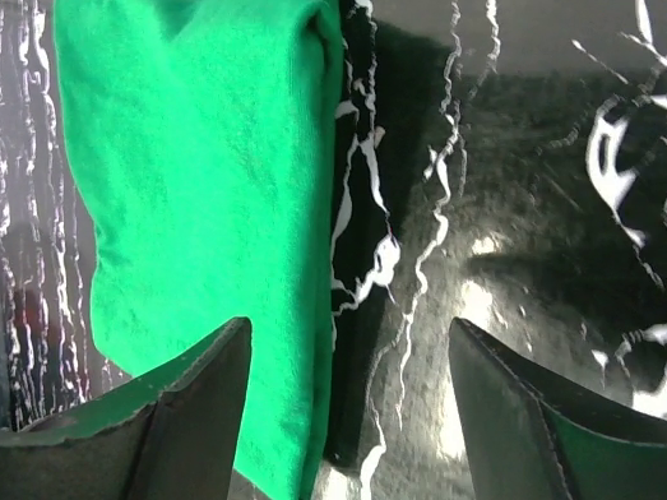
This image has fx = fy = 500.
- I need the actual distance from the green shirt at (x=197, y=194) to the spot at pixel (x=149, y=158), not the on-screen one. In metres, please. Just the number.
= 0.053
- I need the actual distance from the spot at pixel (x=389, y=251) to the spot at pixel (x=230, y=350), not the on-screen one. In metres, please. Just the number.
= 0.092
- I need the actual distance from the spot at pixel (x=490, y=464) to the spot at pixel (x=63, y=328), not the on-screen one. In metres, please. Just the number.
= 0.466
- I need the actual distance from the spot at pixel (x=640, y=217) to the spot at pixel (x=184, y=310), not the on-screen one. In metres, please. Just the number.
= 0.213
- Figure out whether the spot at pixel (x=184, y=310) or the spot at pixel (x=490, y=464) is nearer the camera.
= spot at pixel (x=490, y=464)
